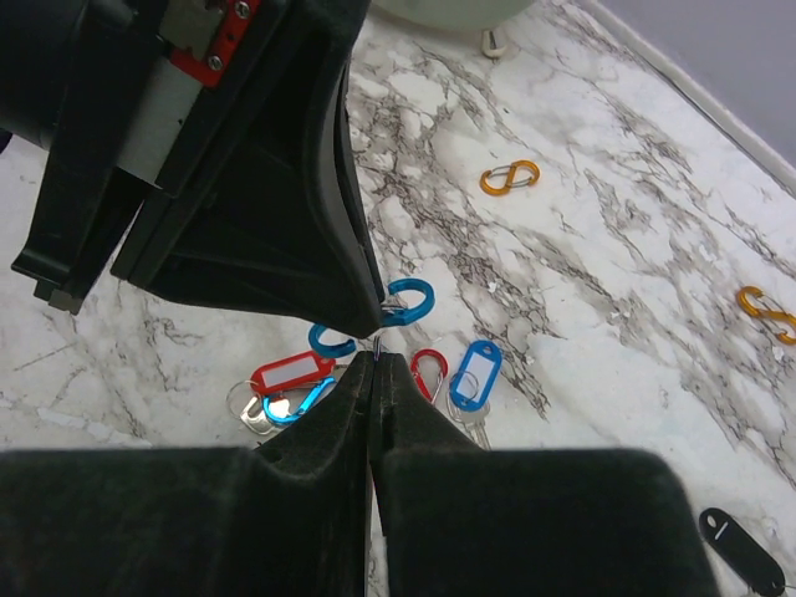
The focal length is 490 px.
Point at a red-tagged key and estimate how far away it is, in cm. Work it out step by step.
Location: (305, 367)
Endpoints: (252, 383), (333, 359)
Span in pixels = sqrt((333 - 252)**2 + (383 - 359)**2) = 84 px
Real span ~ 4.7 cm
Depth = focal length * real span / span in pixels = 490 * 4.7 / 84 = 27.4 cm
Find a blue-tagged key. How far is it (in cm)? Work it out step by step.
Location: (474, 379)
Endpoints: (460, 369), (493, 383)
Span in pixels = sqrt((493 - 460)**2 + (383 - 369)**2) = 36 px
Real span ~ 2.2 cm
Depth = focal length * real span / span in pixels = 490 * 2.2 / 36 = 29.9 cm
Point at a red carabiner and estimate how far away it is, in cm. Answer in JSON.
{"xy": [429, 353], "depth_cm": 29.3}
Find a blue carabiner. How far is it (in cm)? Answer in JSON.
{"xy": [266, 401], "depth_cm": 26.7}
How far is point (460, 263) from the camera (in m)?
0.337
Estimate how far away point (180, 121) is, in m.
0.087
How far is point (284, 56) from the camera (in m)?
0.082
